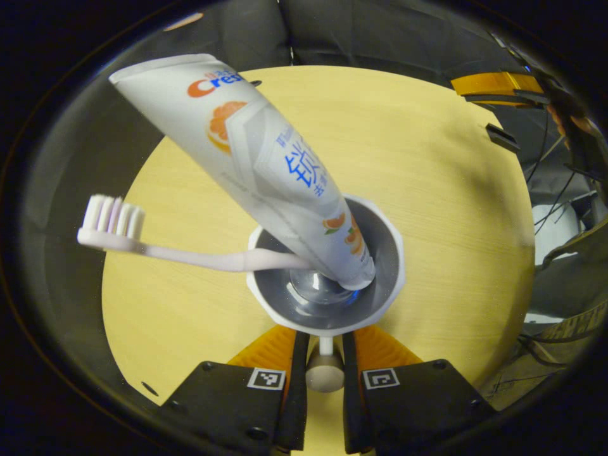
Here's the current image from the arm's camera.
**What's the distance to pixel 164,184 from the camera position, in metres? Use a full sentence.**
Relative to the camera, pixel 164,184 sits at a depth of 0.312 m.

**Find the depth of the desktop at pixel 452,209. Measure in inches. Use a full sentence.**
The desktop at pixel 452,209 has a depth from the camera of 8.9 in.

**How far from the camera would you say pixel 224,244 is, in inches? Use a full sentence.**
In this image, the depth of pixel 224,244 is roughly 10.4 in.

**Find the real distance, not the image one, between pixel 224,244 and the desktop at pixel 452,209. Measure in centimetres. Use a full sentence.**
The vector from pixel 224,244 to the desktop at pixel 452,209 has a length of 32.7 cm.

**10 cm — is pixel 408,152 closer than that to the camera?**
no

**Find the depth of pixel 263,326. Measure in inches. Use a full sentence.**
The camera sees pixel 263,326 at a depth of 9.0 in.

